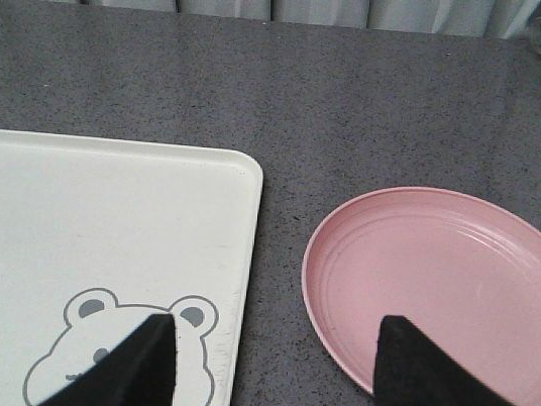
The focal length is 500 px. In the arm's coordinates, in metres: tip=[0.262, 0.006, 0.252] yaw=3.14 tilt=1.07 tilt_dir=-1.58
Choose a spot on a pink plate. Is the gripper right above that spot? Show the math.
Pink plate: pixel (435, 257)
Going straight down, the gripper lands: below the picture
Gap right in the picture ~ 0.128 m
Gap up in the picture ~ 0.177 m
Picture right, in the arm's axes = (cos(yaw), sin(yaw)) = (cos(3.14), sin(3.14)) = (-1.000, 0.002)
Picture up, in the arm's axes = (-sin(yaw), cos(yaw)) = (-0.002, -1.000)
Move = gap right * picture right + gap up * picture up = 0.128 * (-1.000, 0.002) + 0.177 * (-0.002, -1.000) = (-0.128, -0.177) m
Target = tip + move = (0.262, 0.006) + (-0.128, -0.177) = (0.134, -0.171) m
Length of the move = sqrt((-0.128)**2 + (-0.177)**2) = 0.218 m
Lined up (within 0.02 m)? 0.218 >= 0.02, so no
